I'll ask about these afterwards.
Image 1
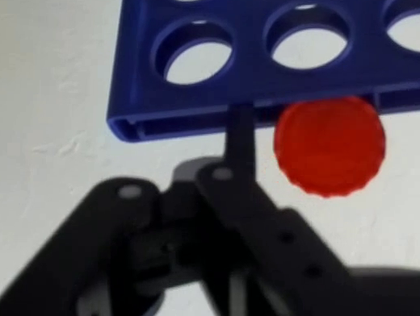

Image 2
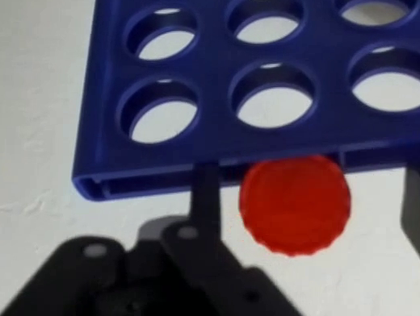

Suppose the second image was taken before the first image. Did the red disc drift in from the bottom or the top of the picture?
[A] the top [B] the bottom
B
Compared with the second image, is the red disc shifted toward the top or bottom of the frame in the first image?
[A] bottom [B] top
B
